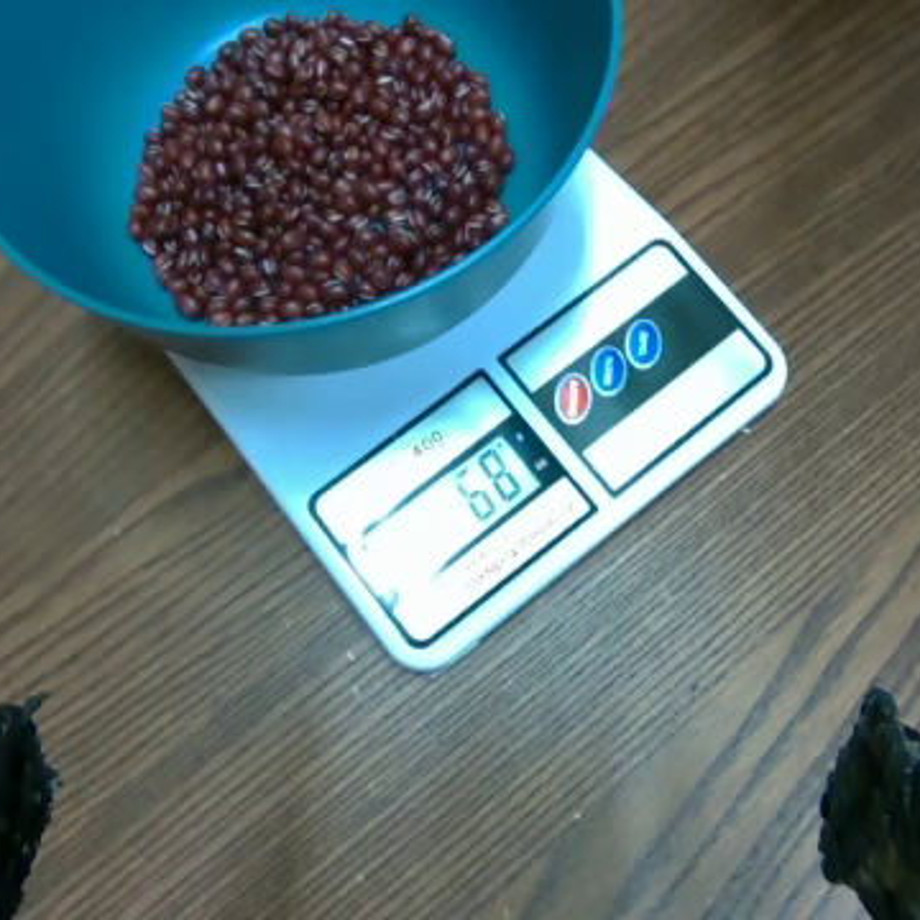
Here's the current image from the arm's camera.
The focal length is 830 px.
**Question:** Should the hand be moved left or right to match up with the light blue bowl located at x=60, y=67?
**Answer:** Left

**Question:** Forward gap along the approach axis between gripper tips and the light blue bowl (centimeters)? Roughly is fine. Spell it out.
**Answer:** Nineteen centimetres

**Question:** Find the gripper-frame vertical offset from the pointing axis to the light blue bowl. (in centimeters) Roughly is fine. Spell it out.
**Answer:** Up seven centimetres

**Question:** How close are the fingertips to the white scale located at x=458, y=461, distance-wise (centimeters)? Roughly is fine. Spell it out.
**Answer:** Sixteen centimetres

